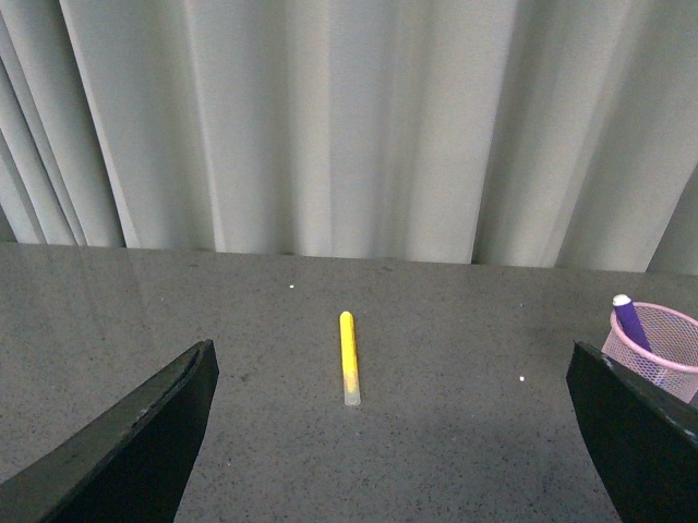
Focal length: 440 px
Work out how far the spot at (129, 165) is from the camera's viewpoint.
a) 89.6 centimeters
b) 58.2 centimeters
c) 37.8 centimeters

b) 58.2 centimeters

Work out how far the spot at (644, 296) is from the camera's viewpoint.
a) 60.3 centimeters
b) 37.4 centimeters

a) 60.3 centimeters

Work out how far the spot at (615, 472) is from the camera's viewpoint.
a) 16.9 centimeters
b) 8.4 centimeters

b) 8.4 centimeters

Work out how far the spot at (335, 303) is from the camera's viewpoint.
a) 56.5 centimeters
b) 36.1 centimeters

a) 56.5 centimeters

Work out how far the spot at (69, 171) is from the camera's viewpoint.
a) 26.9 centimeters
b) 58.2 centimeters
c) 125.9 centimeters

b) 58.2 centimeters

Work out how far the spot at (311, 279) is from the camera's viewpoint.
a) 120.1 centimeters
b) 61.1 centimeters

b) 61.1 centimeters

